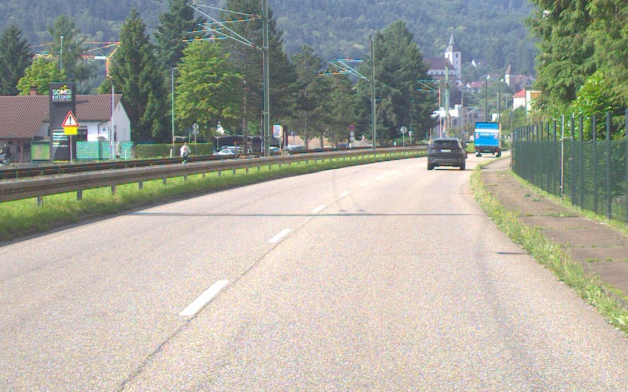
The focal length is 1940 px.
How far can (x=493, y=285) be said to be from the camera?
64.9ft

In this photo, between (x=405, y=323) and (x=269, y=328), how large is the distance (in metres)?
1.28

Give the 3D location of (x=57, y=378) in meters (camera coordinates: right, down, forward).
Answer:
(-1.60, 1.13, 12.15)

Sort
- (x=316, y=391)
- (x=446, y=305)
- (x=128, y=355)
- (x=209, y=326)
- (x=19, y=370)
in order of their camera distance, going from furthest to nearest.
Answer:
(x=446, y=305) > (x=209, y=326) > (x=128, y=355) > (x=19, y=370) > (x=316, y=391)

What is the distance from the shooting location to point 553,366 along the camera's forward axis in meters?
13.0

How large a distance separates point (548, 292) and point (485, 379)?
268 inches

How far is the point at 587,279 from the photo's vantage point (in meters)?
19.8

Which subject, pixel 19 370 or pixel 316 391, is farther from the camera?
pixel 19 370

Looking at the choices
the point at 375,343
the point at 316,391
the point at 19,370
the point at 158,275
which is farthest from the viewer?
the point at 158,275

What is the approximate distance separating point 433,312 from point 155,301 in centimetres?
264

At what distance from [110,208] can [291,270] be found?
571 inches

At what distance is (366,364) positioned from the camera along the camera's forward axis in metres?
13.0

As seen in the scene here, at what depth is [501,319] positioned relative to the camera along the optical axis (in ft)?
53.3

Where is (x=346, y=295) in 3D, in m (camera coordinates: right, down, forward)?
(0.31, 0.95, 18.54)

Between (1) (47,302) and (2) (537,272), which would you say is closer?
(1) (47,302)

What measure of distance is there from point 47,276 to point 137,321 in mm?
4993

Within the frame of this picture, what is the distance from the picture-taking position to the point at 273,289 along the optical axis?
19.4 meters

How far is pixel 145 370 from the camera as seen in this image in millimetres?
12672

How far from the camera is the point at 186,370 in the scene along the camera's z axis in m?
12.6

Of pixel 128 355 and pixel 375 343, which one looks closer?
pixel 128 355

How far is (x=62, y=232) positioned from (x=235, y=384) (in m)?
17.7

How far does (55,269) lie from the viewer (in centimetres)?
2181

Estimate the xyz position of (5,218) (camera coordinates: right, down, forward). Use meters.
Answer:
(-4.44, 0.32, 28.03)
